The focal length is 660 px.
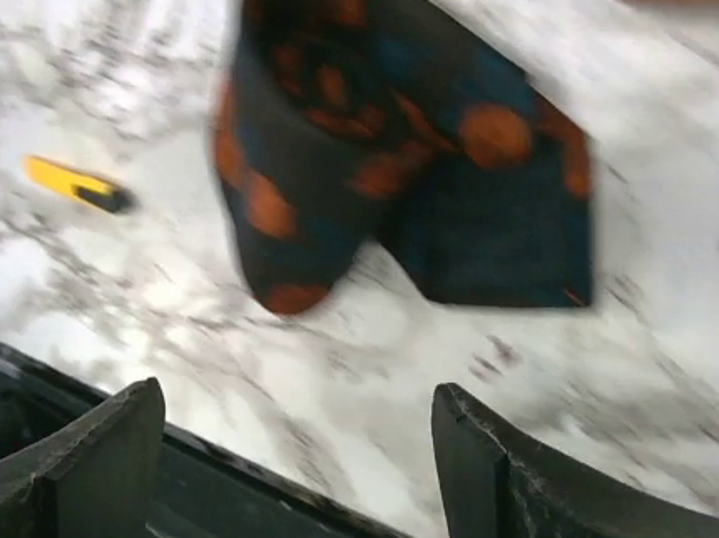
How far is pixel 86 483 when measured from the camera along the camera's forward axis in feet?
0.321

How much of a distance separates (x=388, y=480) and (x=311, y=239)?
0.433 ft

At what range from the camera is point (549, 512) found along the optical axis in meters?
0.075

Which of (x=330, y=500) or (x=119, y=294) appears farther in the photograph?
(x=119, y=294)

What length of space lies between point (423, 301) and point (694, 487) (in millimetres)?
108

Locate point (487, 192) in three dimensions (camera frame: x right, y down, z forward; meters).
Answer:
(0.042, -0.025, 0.221)

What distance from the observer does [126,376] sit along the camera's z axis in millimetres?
376

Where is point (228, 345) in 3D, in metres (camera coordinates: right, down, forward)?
(-0.065, 0.037, 0.318)

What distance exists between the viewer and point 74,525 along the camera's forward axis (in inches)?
3.65

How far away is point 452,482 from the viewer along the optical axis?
12.6 cm

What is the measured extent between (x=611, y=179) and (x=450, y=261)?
0.057 meters

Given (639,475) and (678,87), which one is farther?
(639,475)

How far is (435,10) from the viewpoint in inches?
8.55

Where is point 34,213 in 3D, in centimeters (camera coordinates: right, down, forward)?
(-20.4, -3.5, 40.0)

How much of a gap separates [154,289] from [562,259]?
8.58 inches

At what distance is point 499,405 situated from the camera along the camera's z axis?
24.0cm

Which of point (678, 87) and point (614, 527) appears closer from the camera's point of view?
point (614, 527)

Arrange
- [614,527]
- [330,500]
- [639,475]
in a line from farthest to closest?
[330,500] > [639,475] > [614,527]

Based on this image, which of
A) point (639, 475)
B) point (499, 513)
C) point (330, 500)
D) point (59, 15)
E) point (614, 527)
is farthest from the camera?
point (59, 15)

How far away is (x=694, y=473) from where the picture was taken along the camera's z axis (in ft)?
0.673

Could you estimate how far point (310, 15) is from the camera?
224mm

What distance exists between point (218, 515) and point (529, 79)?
273 mm

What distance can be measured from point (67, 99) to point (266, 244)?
0.227 meters
